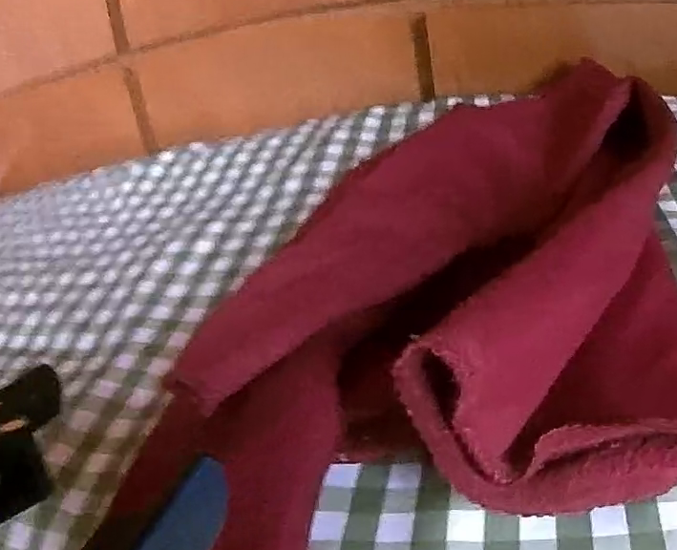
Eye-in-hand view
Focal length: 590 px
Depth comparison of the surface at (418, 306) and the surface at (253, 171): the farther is the surface at (253, 171).
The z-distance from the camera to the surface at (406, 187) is 384 millimetres.
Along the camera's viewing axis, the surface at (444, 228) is 339 millimetres out.
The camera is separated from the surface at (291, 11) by 640 millimetres.
